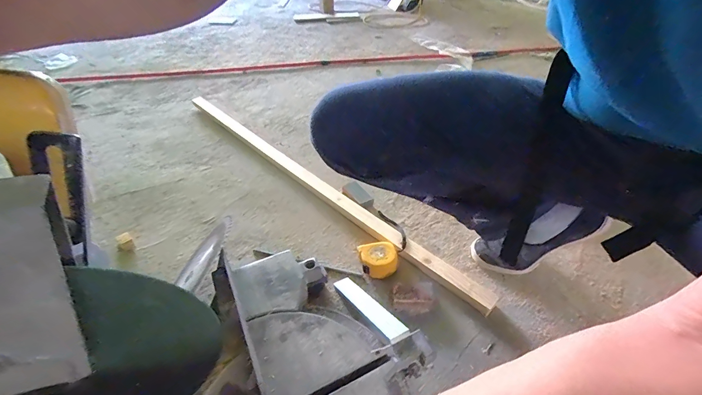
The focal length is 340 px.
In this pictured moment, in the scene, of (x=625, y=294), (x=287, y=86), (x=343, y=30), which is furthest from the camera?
(x=343, y=30)

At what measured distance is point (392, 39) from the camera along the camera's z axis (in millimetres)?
1777

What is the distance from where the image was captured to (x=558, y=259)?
65.9 centimetres

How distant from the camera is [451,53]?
1.561 metres

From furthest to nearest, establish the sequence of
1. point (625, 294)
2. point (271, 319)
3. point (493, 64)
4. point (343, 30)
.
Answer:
point (343, 30), point (493, 64), point (625, 294), point (271, 319)

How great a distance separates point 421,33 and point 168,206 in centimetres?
164.0

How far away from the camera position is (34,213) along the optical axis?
136 millimetres

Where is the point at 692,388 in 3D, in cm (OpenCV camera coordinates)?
(15.2, 8.5, 14.7)

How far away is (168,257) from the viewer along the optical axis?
27.32 inches

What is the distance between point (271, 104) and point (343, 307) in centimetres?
86.5

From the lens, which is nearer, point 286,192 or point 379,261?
point 379,261

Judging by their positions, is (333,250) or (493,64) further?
(493,64)

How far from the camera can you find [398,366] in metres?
0.427

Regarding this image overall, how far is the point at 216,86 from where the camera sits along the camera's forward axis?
1407 millimetres

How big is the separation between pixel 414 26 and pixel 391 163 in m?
1.768

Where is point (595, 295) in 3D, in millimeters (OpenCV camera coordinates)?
(440, 176, 601)

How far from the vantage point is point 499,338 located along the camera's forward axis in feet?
1.802

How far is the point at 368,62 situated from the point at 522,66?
0.662 meters

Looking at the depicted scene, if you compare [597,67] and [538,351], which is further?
[597,67]

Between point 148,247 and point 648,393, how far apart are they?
2.605 ft

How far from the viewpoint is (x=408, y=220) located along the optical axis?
778 millimetres

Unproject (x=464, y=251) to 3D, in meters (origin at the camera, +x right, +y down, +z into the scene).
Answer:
(0.236, 0.112, 0.700)

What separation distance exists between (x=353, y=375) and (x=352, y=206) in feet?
1.384
